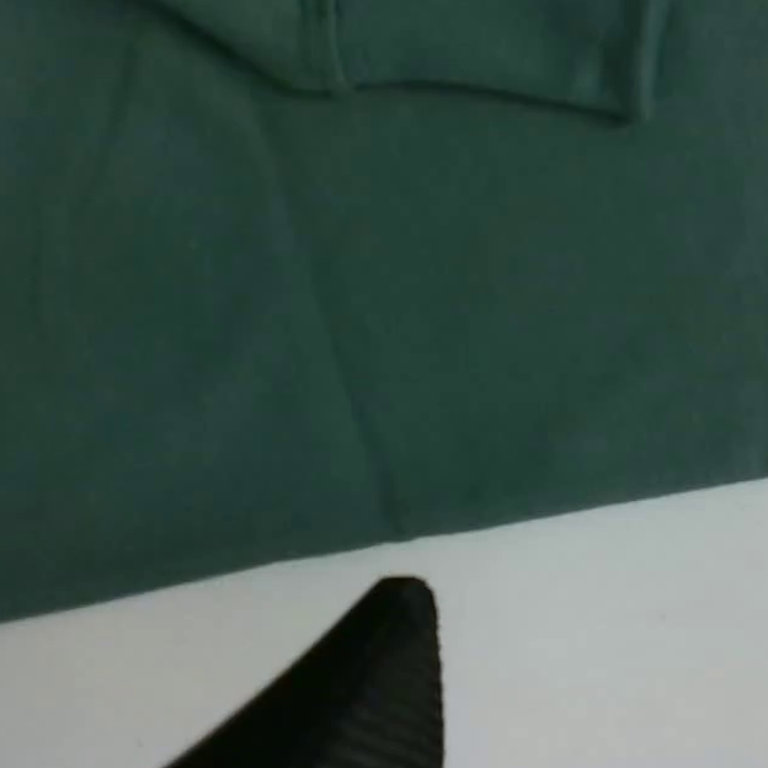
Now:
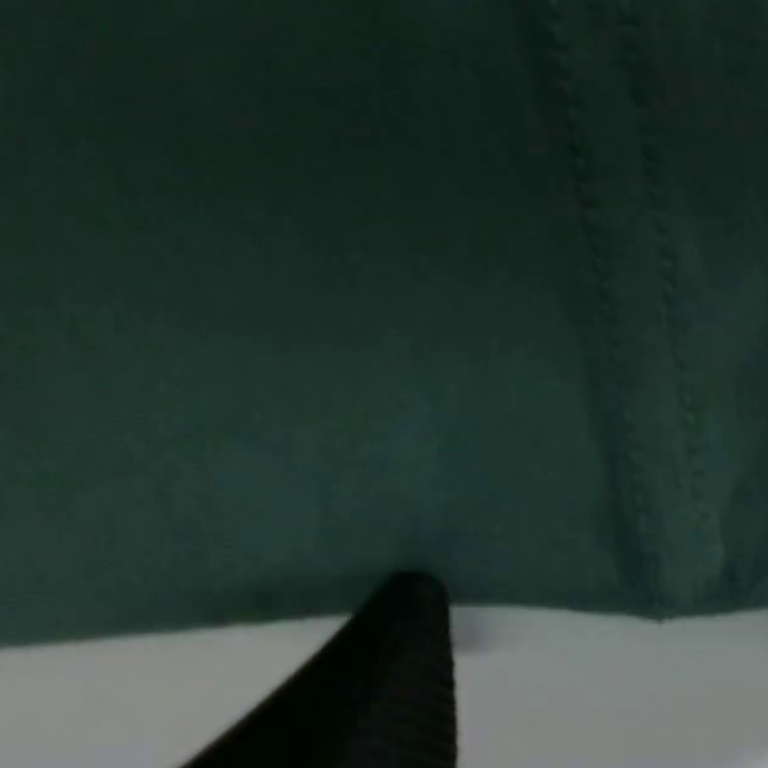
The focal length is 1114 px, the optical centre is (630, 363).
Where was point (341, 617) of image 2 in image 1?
on the gripper
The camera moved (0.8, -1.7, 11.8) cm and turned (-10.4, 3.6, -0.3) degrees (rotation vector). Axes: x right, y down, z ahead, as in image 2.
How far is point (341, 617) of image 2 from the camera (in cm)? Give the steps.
Same point in image 1: it moves with the camera, so can't triangulate
Estimated depth ≈ 13.1 cm
